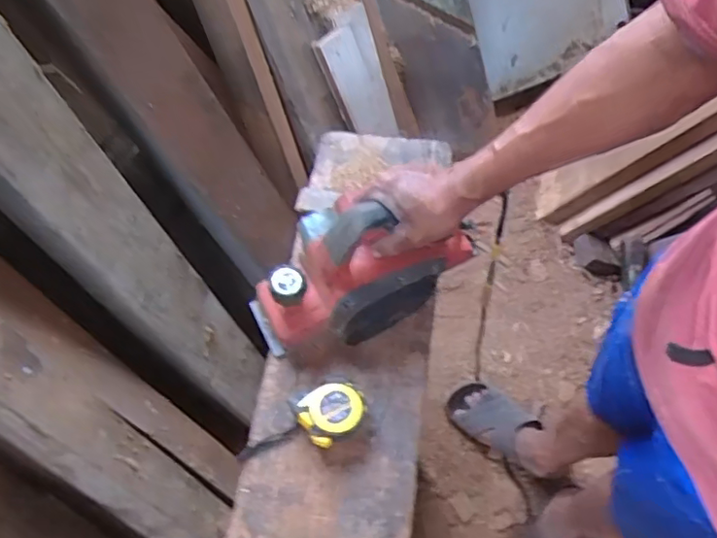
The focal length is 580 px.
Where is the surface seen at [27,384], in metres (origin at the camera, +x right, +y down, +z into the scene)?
(-0.333, 0.116, 0.587)

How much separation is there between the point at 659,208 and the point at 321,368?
93.3 centimetres

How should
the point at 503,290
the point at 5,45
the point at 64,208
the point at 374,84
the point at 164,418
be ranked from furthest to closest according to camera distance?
the point at 503,290
the point at 374,84
the point at 164,418
the point at 64,208
the point at 5,45

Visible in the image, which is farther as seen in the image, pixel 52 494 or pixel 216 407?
pixel 216 407

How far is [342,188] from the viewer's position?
30.88 inches

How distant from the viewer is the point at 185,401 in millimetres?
996

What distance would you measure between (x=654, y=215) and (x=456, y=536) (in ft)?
2.604

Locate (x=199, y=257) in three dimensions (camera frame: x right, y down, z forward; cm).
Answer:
(-27.5, -1.9, 100.6)

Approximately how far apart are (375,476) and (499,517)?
0.668 m

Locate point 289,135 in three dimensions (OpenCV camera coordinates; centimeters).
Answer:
(-12.8, -24.7, 107.4)

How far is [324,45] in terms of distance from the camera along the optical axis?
1.040 metres

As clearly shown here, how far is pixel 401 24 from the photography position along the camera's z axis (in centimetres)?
119.3

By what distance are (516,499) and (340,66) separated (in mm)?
923

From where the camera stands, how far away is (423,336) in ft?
2.258

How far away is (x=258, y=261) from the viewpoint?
1.016 m

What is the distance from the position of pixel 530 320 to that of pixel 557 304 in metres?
0.075

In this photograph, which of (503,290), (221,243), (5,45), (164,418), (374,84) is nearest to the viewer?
(5,45)

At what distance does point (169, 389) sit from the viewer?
38.43 inches

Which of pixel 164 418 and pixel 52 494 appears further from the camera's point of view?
pixel 164 418

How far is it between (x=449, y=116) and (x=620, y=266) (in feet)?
1.714

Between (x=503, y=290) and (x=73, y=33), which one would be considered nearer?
(x=73, y=33)

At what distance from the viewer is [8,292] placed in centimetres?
61.0

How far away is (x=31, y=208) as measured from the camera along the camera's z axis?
0.602 m
